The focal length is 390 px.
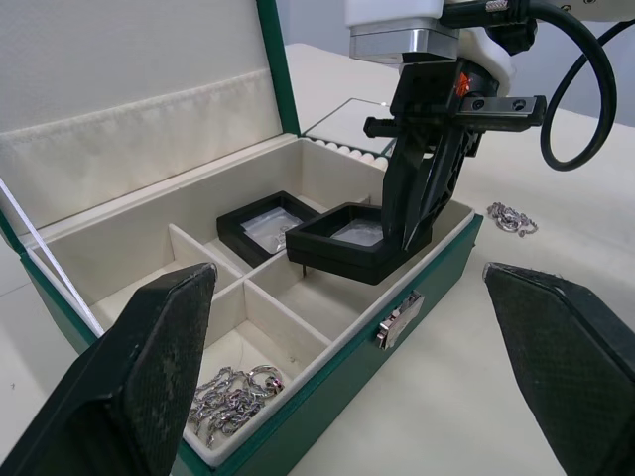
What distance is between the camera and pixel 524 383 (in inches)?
3.28

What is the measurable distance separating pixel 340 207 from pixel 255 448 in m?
0.171

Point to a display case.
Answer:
[359, 241]

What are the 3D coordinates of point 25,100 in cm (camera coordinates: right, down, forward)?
(-15.8, -7.4, 21.0)

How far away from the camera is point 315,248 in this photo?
0.743ft

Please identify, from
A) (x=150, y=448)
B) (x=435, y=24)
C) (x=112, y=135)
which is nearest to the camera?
(x=150, y=448)

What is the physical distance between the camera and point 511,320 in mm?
87

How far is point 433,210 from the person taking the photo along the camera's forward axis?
209 millimetres

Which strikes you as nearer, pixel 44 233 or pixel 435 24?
pixel 435 24

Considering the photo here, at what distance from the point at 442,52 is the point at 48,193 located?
0.224 m

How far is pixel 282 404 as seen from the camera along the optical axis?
0.482ft

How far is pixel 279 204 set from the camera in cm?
33.1

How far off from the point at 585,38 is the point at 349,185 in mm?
187

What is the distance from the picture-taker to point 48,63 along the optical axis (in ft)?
0.704

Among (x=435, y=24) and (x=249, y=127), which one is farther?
(x=249, y=127)

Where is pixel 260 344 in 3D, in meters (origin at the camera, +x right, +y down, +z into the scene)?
(-0.033, 0.063, 0.230)

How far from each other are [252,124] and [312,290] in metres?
0.150

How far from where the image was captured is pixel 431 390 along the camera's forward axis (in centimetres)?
21.8
